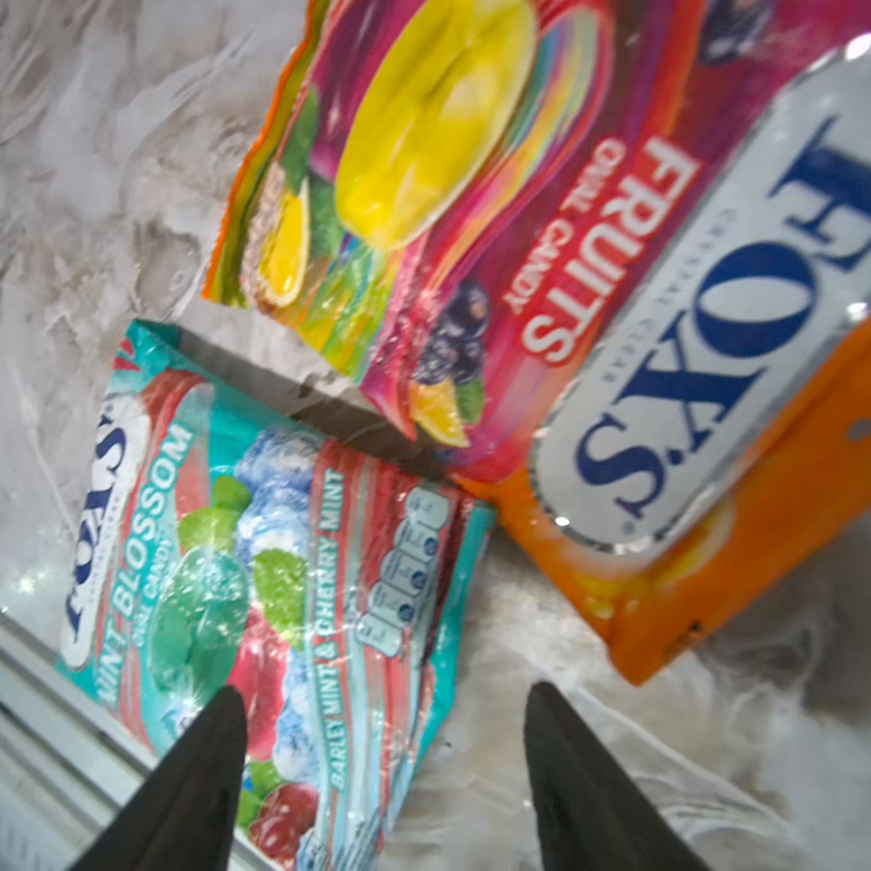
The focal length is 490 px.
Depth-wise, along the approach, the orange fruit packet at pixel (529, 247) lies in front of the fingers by 2 inches.
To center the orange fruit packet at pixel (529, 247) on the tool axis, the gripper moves 1 inch to the right and 3 inches up.
